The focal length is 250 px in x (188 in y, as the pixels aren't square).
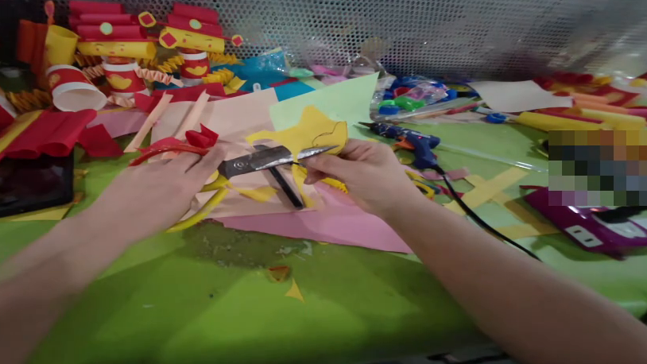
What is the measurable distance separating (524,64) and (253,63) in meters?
0.79

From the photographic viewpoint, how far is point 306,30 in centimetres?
51.7

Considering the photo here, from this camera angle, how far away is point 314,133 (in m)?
0.22

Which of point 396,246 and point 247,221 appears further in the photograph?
point 396,246

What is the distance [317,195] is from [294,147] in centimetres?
11.7

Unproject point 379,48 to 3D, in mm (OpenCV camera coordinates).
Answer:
(126, -420, 627)

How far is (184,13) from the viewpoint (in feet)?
1.14

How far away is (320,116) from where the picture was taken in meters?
0.21

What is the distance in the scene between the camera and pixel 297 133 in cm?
21.2

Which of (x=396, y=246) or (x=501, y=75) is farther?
(x=501, y=75)

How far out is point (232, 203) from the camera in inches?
10.74

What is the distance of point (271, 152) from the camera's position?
0.729 ft

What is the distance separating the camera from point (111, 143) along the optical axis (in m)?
0.27

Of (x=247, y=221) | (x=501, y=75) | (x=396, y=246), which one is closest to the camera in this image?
(x=247, y=221)

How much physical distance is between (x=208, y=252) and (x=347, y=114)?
0.36 m

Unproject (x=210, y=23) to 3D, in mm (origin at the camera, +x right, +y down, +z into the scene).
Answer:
(-192, -373, 379)

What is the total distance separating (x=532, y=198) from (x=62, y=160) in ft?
2.03

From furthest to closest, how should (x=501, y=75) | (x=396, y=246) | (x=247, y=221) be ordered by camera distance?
(x=501, y=75) > (x=396, y=246) > (x=247, y=221)

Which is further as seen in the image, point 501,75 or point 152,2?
point 501,75

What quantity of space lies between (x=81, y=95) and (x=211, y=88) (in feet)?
0.72

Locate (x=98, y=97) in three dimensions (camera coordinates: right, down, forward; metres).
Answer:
(-0.352, -0.179, 0.305)

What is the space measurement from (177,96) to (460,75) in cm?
74.5

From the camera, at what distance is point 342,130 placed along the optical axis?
0.745ft
